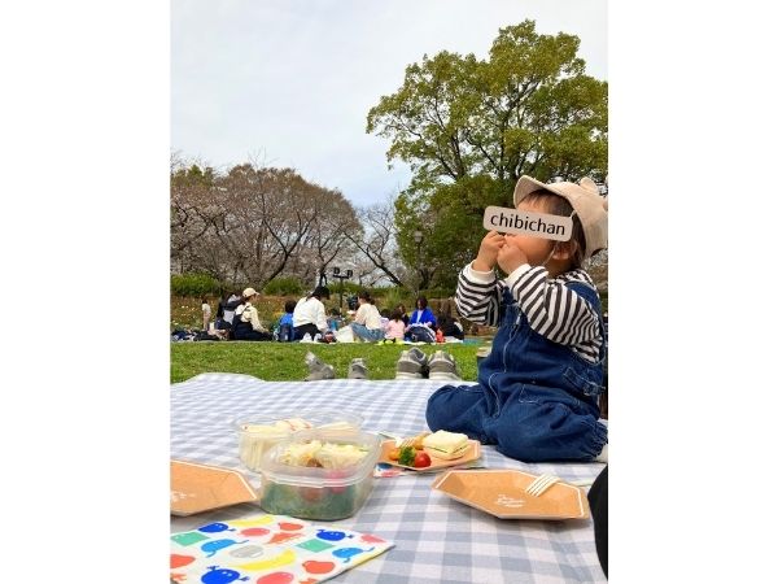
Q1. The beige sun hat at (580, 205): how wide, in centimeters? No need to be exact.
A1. 18

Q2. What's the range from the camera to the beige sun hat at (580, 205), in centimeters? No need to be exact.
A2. 150

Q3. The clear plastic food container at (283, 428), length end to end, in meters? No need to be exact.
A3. 0.19

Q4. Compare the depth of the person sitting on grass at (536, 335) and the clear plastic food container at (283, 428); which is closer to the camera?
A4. clear plastic food container

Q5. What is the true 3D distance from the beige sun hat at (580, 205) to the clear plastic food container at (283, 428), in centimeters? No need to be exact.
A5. 65

